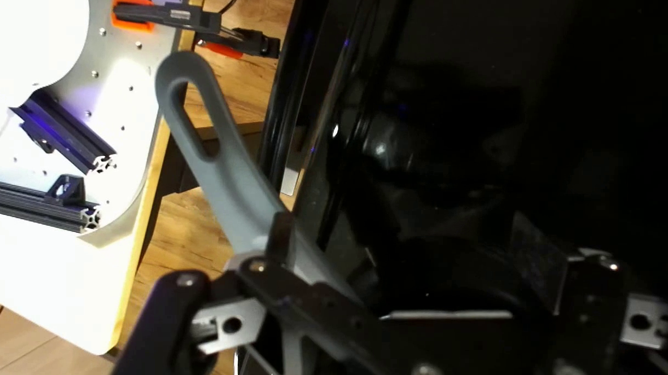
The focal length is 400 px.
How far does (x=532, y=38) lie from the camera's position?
211 mm

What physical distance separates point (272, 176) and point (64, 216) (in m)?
0.23

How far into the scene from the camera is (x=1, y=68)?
33.4 centimetres

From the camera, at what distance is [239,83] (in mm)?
1214

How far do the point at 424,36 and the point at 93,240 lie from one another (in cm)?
40.5

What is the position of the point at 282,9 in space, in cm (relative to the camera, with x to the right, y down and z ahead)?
(-14.6, -50.4, 113.4)

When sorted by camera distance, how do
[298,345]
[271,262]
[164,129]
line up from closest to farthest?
[298,345] → [271,262] → [164,129]

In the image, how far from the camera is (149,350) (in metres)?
0.08

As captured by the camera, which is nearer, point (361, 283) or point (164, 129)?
point (361, 283)

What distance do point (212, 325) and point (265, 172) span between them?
23.9 cm

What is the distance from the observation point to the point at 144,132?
389mm

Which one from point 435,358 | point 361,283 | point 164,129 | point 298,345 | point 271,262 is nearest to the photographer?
point 435,358

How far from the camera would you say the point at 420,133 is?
23.4 centimetres

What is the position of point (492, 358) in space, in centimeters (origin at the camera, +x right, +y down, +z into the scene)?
(3.3, 3.6, 8.4)

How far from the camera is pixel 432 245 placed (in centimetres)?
24.5

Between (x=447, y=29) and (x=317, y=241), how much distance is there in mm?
147

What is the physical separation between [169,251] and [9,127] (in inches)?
41.40

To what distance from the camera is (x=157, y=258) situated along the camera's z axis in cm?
142.9

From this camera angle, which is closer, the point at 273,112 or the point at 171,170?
the point at 273,112

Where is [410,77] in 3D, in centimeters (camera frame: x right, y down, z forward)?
(4.4, -6.3, 22.9)

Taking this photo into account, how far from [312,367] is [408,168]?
0.16 metres

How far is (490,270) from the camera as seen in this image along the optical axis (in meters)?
0.24
